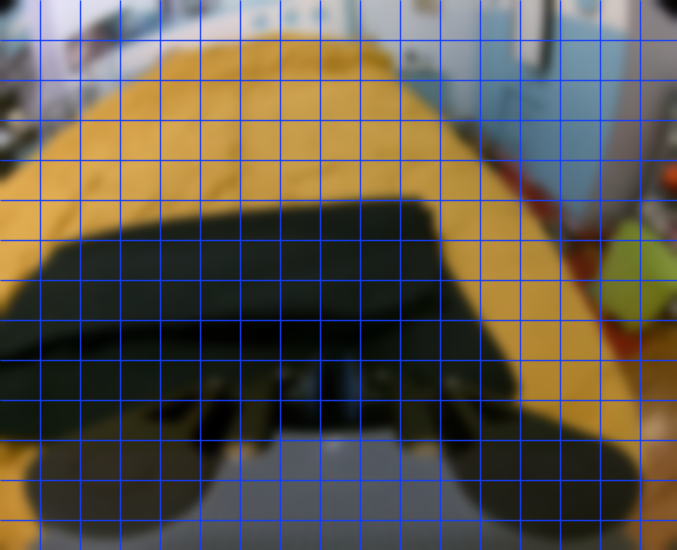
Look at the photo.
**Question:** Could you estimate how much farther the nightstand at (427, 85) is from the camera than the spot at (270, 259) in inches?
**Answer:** That's about 45.2 inches.

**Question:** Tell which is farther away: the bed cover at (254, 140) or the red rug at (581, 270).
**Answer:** The red rug sits farther back.

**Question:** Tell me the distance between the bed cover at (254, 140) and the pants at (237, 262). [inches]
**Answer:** Best guess: 14.0 inches.

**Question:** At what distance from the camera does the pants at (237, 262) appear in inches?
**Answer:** Approximately 8.1 inches.

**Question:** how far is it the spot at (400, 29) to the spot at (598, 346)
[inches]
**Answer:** ~79.6 inches

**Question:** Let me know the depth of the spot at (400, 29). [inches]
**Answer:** 55.8 inches, roughly.

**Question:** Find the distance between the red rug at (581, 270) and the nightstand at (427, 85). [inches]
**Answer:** ~45.5 inches

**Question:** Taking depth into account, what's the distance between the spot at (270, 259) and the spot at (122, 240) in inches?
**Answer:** Estimated: 6.4 inches.

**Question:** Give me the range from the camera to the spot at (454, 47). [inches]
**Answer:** 58.2 inches, roughly.

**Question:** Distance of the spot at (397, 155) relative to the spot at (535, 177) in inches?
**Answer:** Looks like 53.6 inches.

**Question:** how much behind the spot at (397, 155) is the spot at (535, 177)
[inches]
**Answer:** Around 36.3 inches, I think.

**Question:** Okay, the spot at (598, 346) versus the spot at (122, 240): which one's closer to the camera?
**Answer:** That would be the spot at (598, 346).

